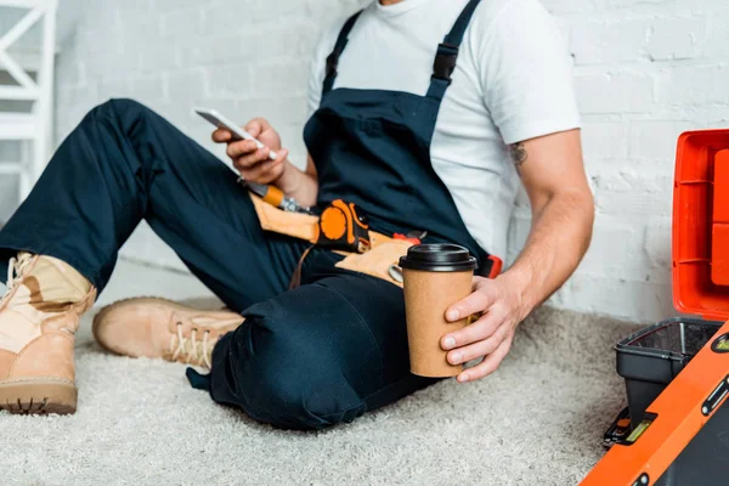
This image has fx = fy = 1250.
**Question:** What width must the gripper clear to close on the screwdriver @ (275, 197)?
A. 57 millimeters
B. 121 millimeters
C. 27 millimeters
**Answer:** C

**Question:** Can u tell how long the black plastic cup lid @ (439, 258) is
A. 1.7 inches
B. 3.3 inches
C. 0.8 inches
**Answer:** B

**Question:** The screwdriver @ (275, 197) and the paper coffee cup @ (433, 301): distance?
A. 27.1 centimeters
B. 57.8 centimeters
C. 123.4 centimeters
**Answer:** B

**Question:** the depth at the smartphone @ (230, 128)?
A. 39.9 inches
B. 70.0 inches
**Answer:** B

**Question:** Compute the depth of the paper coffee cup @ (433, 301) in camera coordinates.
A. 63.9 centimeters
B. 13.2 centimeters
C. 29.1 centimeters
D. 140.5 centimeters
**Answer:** D

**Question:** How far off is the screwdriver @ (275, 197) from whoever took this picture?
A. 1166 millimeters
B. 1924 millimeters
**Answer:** B

